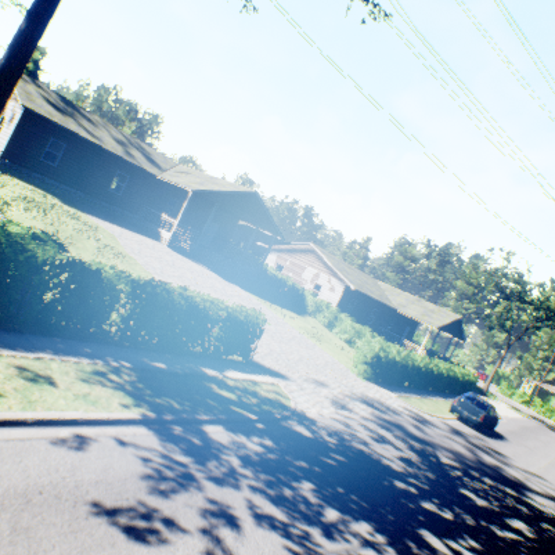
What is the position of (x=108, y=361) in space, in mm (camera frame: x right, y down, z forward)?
(-3938, 1928, 10369)

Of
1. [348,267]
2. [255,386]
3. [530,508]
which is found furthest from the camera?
[348,267]

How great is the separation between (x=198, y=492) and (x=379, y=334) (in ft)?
142

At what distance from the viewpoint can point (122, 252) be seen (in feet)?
72.2

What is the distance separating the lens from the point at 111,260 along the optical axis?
19.6 meters

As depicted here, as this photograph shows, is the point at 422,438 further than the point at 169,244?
No

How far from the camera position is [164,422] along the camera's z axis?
907 centimetres

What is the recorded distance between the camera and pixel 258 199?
114 ft

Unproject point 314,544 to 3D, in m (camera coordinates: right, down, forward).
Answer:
(0.59, 4.32, 7.60)

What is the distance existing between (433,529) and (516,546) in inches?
123

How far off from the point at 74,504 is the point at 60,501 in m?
0.18

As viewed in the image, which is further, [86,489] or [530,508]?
[530,508]

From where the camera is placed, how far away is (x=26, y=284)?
9.59m

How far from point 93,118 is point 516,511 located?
33.6 metres

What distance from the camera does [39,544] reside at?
5.04m

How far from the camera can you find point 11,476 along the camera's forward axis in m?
5.77

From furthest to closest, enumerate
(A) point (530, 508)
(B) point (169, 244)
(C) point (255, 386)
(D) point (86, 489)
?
(B) point (169, 244) → (A) point (530, 508) → (C) point (255, 386) → (D) point (86, 489)

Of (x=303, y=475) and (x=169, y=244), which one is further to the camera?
(x=169, y=244)

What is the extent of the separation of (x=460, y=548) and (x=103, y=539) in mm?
7990

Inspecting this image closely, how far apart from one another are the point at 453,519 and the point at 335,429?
3.73 metres

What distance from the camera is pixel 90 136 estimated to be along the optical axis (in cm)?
2808

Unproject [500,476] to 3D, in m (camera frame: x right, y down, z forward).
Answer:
(8.60, 7.63, 18.07)

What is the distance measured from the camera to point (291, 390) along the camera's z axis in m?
15.5
